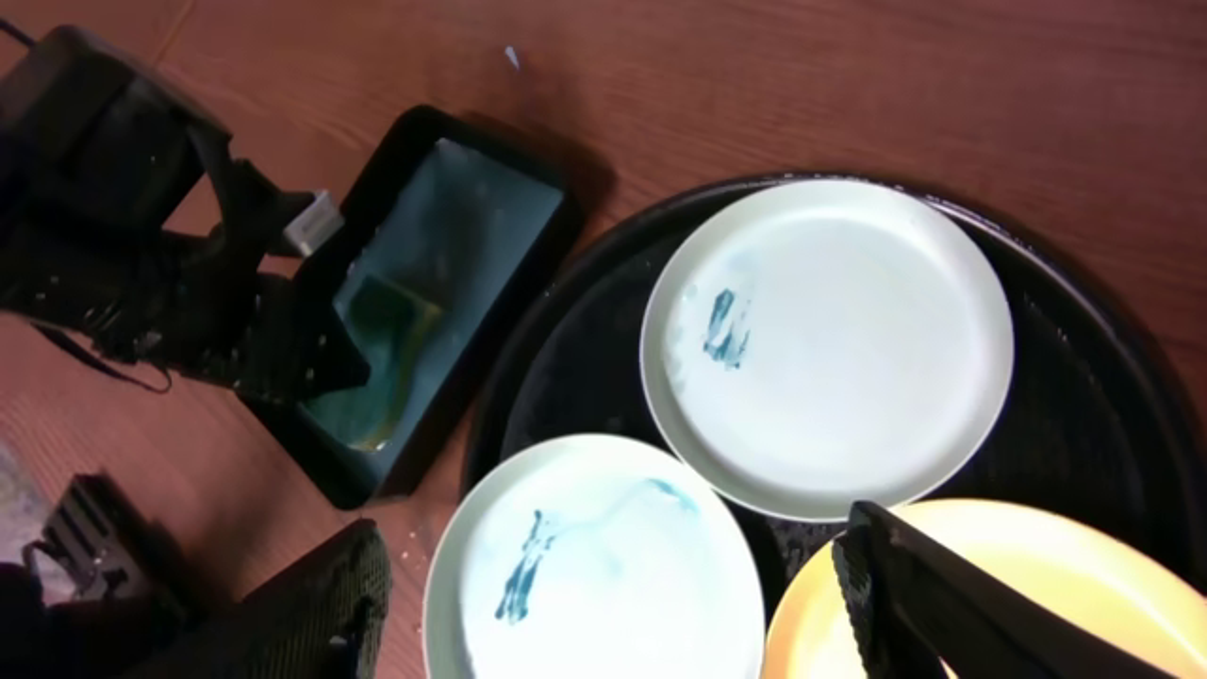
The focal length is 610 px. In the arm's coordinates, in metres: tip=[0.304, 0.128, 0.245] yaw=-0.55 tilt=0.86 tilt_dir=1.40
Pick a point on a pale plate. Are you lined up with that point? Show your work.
Pale plate: at (593, 581)
Going straight down, the gripper lands at: (793, 561)
Gap right in the picture ~ -0.111 m
Gap up in the picture ~ -0.012 m
Picture right, in the arm's axes = (cos(yaw), sin(yaw)) = (cos(-0.55), sin(-0.55)) = (0.853, -0.523)
Picture up, in the arm's axes = (-sin(yaw), cos(yaw)) = (0.523, 0.853)
Move = gap right * picture right + gap up * picture up = -0.111 * (0.853, -0.523) + (-0.012) * (0.523, 0.853) = (-0.101, 0.048) m
New position = tip + move = (0.304, 0.128) + (-0.101, 0.048) = (0.203, 0.176) m
Distance to move = sqrt((-0.101)**2 + 0.048**2) = 0.112 m
Lined up (within 0.02 m)? 0.112 >= 0.02, so no
